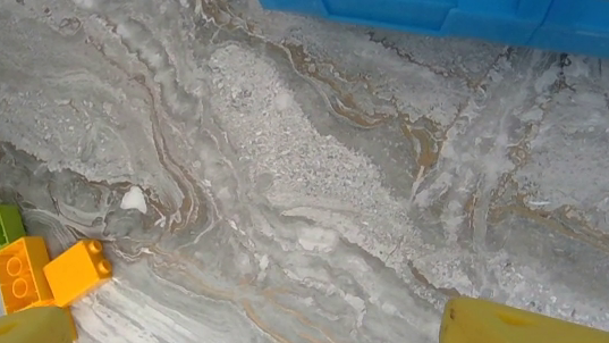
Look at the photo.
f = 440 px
If you had to point to where the blue bin at column 534, row 0 isn't, would you point left or right of centre? left
If the orange brick at column 81, row 268 were shoved to the left across the picture, would it head toward the edge or the middle? the edge
